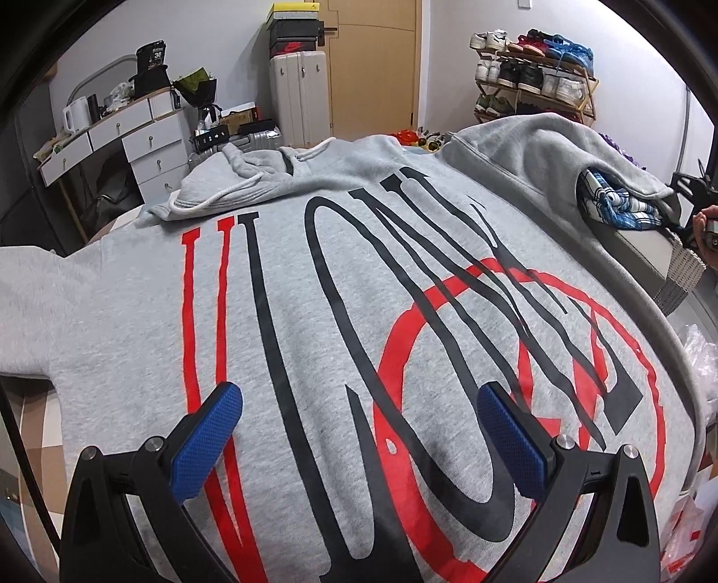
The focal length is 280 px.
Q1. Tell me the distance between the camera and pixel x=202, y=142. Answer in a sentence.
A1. As far as I can tell, pixel x=202, y=142 is 92.6 cm from the camera.

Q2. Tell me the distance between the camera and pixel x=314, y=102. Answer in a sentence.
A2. As far as I can tell, pixel x=314, y=102 is 113.4 cm from the camera.

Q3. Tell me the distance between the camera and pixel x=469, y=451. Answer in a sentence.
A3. As far as I can tell, pixel x=469, y=451 is 10.1 cm from the camera.

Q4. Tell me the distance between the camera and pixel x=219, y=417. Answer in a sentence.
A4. As far as I can tell, pixel x=219, y=417 is 8.7 cm from the camera.

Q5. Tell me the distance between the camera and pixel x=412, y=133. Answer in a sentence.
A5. As far as I can tell, pixel x=412, y=133 is 154.4 cm from the camera.

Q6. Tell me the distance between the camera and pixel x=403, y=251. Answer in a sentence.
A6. As far as I can tell, pixel x=403, y=251 is 19.2 cm from the camera.

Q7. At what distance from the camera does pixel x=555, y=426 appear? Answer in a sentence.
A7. Looking through the camera, pixel x=555, y=426 is about 10.1 cm away.

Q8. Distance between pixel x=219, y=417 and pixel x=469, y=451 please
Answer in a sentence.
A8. Pixel x=219, y=417 and pixel x=469, y=451 sit about 10.3 cm from each other.

